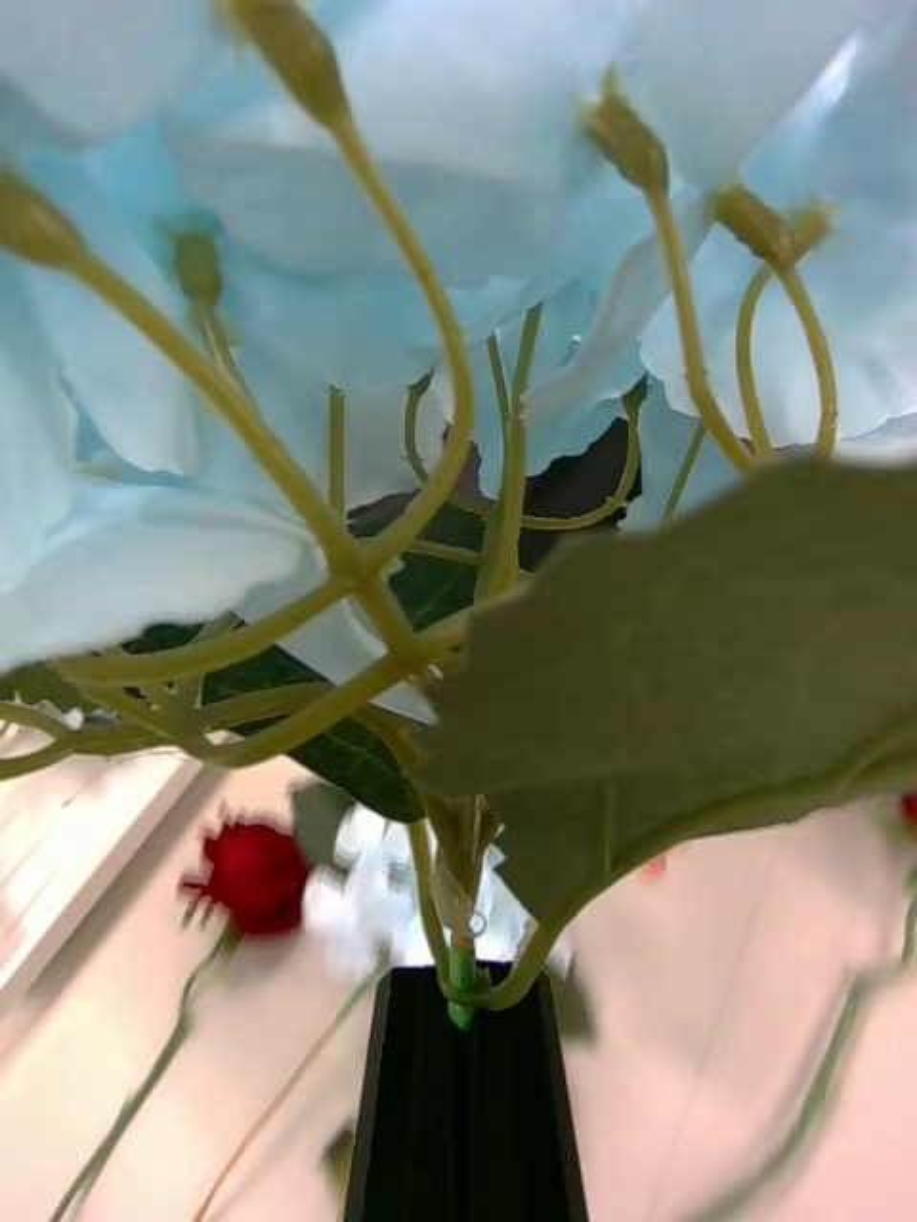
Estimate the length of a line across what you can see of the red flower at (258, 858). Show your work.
Actual size ~ 6.9 cm
Edges: (231, 923), (274, 823)
Size in pixels = sqrt((274 - 231)**2 + (923 - 823)**2) = 109 px
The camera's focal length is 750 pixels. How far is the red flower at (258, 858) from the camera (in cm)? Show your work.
Distance = focal length * actual size / size in pixels = 750 * 6.9 / 109 = 47.5 cm
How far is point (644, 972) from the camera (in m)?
0.422
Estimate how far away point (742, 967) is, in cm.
40.7
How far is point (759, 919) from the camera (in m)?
0.418
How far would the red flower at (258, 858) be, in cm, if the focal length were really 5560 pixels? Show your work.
Distance = focal length * actual size / size in pixels = 5560 * 6.9 / 109 = 352.0 cm
